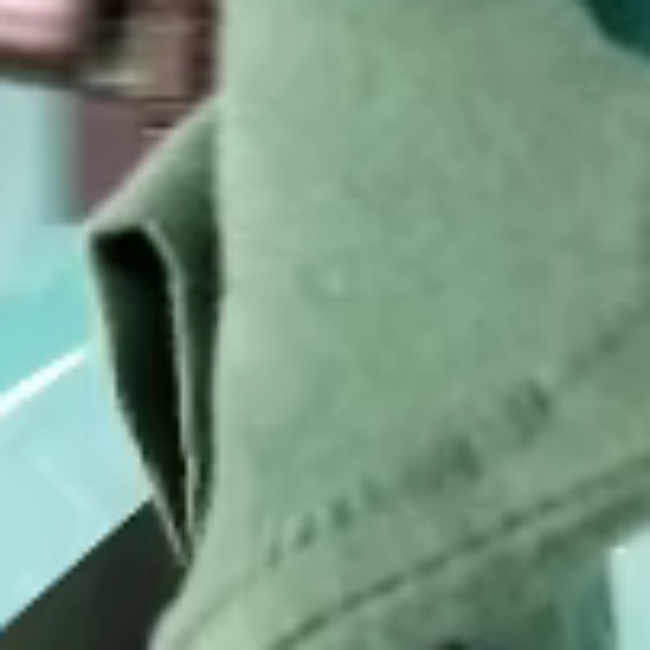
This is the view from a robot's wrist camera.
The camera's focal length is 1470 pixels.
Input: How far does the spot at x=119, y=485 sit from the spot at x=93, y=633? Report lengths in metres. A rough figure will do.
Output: 0.40 m
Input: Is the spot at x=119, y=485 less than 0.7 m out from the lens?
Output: yes
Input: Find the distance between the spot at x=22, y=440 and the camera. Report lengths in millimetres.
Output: 569 mm
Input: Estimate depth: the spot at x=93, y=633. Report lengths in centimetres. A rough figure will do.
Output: 15 cm
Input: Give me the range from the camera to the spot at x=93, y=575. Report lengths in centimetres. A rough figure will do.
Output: 16 cm
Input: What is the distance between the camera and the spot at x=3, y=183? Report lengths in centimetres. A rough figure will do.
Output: 55 cm
